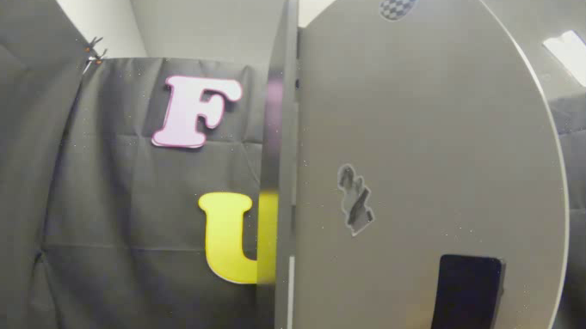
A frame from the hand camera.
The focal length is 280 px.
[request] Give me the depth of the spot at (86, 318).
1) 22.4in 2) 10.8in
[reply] 1)
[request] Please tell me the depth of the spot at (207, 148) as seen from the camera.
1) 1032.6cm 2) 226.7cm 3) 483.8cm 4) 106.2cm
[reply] 4)
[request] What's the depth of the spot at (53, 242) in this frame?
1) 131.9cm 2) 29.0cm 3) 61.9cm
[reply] 3)
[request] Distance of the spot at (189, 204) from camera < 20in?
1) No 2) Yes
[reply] 1)
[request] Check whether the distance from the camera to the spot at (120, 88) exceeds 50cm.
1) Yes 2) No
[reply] 1)
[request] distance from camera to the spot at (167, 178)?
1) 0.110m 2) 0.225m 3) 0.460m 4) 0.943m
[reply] 4)
